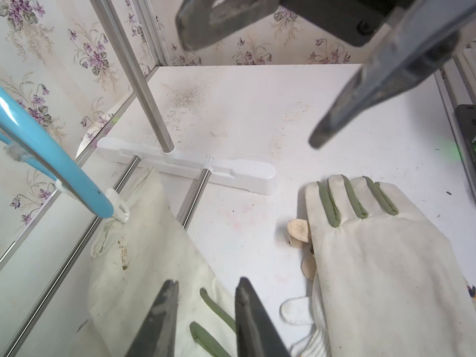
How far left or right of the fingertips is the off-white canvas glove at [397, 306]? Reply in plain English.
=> Roughly 20.0 cm to the right for the off-white canvas glove at [397, 306].
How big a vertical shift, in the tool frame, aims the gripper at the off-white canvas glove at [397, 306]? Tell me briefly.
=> Shift 15.8 cm down to line up.
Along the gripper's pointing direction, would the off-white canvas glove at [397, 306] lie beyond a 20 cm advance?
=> no
